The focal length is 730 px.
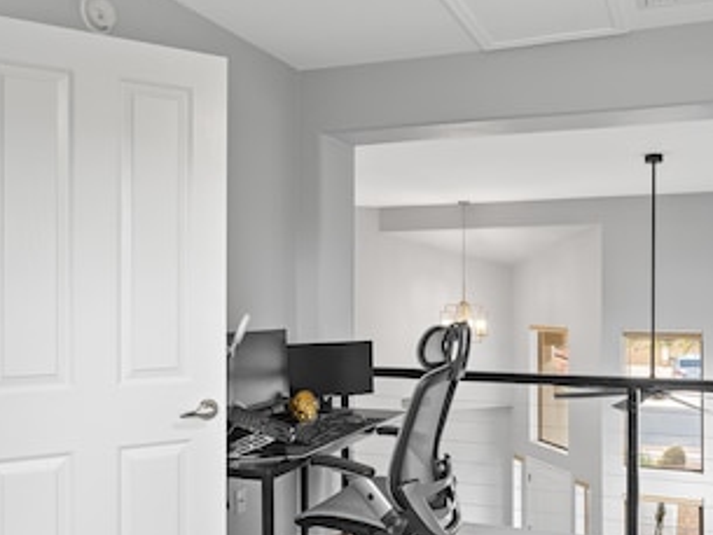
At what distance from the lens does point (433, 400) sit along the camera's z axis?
255 cm

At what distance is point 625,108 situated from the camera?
122 inches

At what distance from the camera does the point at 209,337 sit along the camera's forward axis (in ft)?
8.07

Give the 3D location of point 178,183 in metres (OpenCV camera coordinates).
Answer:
(-0.56, -0.27, 2.43)

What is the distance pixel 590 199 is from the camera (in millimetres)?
7696

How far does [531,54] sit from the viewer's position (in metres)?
3.28

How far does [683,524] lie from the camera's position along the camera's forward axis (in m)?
7.73

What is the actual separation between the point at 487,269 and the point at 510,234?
124 centimetres

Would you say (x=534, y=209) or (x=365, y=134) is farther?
(x=534, y=209)

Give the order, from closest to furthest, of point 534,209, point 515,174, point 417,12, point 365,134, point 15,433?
point 15,433 < point 417,12 < point 365,134 < point 515,174 < point 534,209

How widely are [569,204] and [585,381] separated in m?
4.78

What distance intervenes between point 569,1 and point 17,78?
1.95 metres

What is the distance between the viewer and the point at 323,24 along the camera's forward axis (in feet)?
10.5

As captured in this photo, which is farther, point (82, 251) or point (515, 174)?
point (515, 174)

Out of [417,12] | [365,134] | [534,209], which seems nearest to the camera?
[417,12]

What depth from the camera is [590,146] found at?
5322 millimetres

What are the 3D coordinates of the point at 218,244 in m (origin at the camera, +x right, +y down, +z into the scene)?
(-0.45, -0.07, 2.50)

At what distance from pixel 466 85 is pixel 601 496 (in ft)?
18.2

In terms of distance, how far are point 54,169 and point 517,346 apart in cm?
837

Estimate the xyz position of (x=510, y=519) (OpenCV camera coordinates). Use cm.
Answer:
(201, 326, 906)

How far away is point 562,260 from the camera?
8855 millimetres

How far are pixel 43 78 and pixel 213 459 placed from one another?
1.27 m
